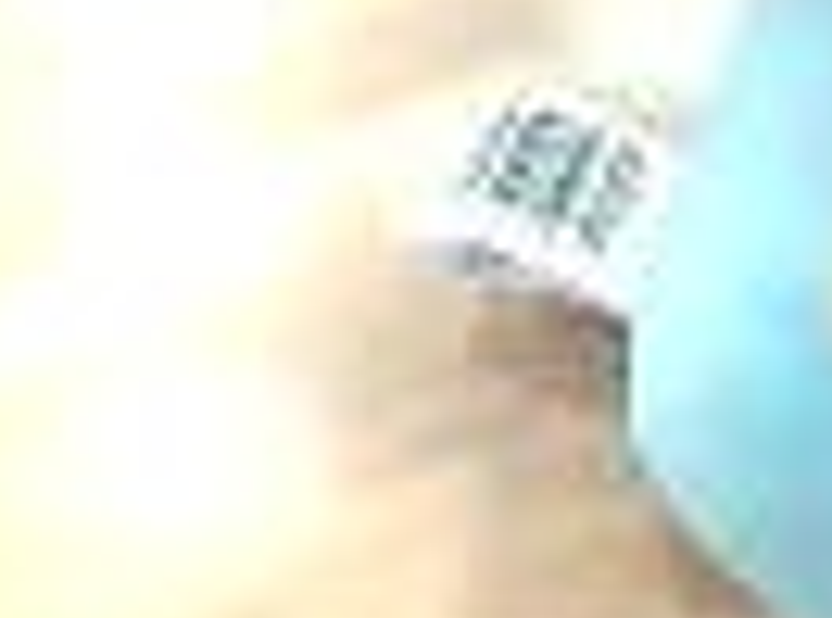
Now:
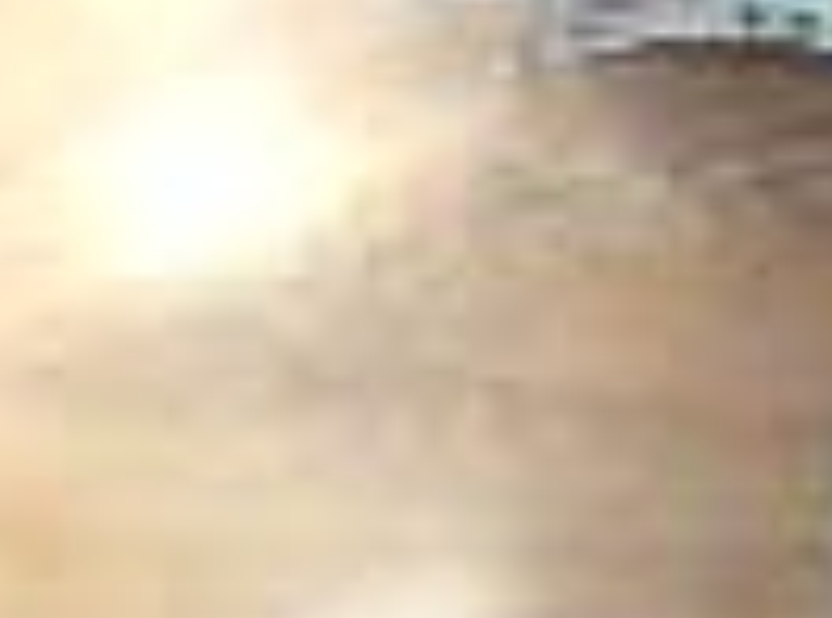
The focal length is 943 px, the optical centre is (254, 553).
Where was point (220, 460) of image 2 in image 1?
out of view
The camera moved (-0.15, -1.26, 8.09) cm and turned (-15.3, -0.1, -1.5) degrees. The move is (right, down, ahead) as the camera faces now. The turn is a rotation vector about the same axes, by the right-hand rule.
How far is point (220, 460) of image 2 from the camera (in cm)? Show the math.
Match in image 1: out of view, so can't triangulate
Depth ≈ 12.1 cm
